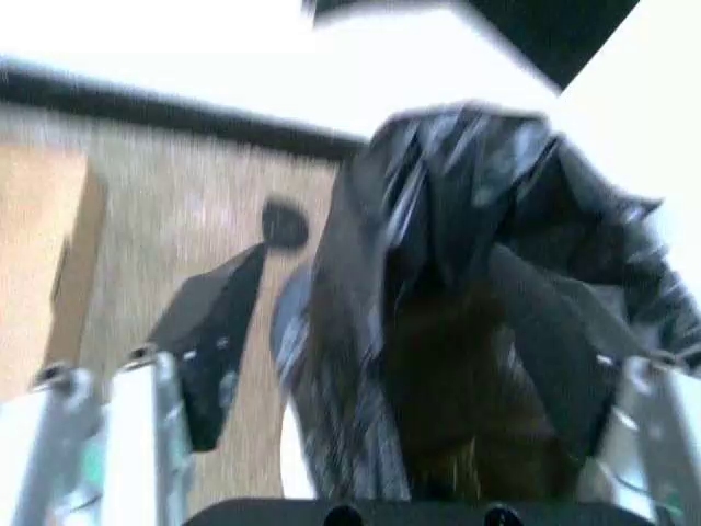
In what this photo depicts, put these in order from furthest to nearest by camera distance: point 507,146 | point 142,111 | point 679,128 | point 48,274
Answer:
1. point 679,128
2. point 142,111
3. point 48,274
4. point 507,146

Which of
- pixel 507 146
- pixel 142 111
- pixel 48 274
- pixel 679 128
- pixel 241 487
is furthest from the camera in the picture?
pixel 679 128

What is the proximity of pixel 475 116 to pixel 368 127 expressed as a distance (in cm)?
26.8

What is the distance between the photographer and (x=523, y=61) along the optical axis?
0.366m

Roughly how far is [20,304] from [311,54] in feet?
1.042

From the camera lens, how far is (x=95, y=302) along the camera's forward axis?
14.10 inches

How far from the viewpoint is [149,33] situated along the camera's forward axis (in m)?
0.349

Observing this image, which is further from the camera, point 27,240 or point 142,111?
point 142,111

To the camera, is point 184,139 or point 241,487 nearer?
point 241,487

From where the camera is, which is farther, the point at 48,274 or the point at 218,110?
the point at 218,110

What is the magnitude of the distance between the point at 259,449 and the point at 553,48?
0.422 m

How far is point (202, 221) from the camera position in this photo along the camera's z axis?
1.391 feet

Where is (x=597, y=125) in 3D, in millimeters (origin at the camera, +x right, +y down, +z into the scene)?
(357, -149, 504)

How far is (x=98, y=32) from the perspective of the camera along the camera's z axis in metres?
0.342

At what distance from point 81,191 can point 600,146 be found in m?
0.675

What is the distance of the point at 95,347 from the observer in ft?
1.135

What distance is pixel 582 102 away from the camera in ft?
1.538

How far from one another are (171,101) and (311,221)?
0.198 meters

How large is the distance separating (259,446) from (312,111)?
30.2 cm

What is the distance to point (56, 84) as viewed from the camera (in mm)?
381

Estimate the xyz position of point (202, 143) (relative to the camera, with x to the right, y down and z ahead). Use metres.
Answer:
(-0.187, -0.117, 0.454)

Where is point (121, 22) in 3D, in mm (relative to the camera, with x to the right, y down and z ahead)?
(-217, -174, 337)

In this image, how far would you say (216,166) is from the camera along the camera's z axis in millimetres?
453
